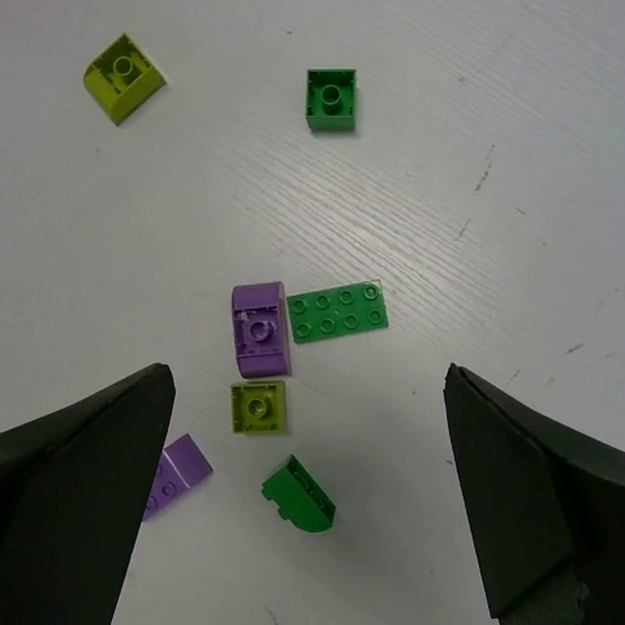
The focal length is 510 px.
- the dark green studded plastic brick @ column 350, row 309 fingertip range: 7.5 inches
- TCP advance needed to reach the curved green lego @ column 123, row 77: 10.1 inches
- lateral correction for the curved green lego @ column 123, row 77: left
